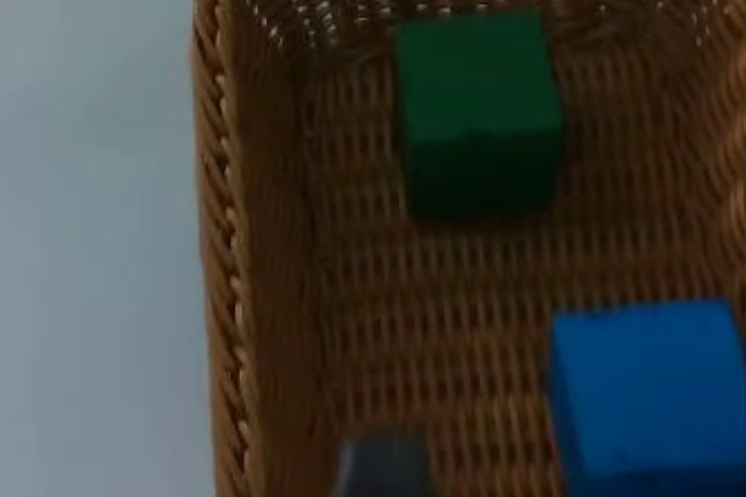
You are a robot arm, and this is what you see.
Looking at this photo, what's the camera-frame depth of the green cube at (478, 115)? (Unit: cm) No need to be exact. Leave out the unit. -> 43
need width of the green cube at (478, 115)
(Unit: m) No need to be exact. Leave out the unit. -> 0.05
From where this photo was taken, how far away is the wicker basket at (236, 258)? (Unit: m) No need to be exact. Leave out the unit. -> 0.41
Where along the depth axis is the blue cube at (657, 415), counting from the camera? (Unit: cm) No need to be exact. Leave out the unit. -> 37
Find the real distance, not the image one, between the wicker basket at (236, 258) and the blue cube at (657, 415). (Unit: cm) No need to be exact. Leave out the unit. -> 13
